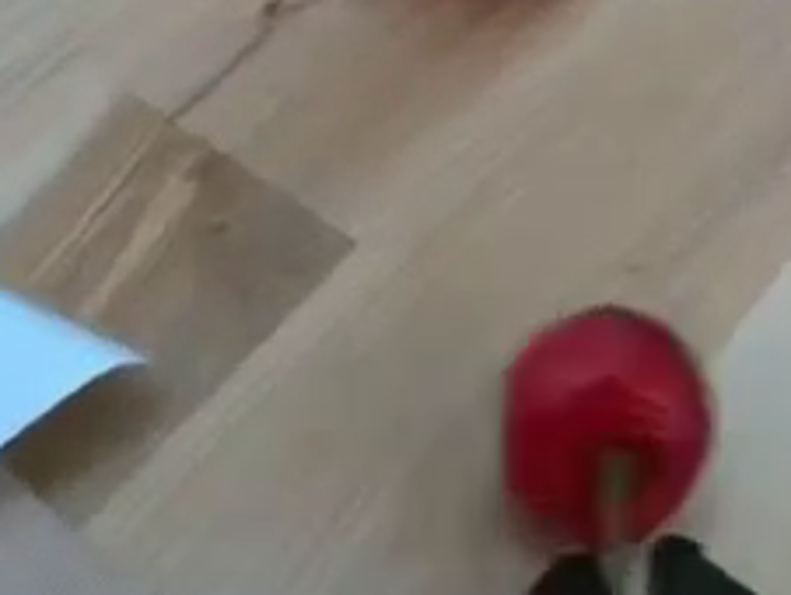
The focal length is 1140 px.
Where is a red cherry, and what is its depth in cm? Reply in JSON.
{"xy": [607, 383], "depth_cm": 11.4}
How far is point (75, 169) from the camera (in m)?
0.149
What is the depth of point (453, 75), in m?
0.159
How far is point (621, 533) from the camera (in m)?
0.117
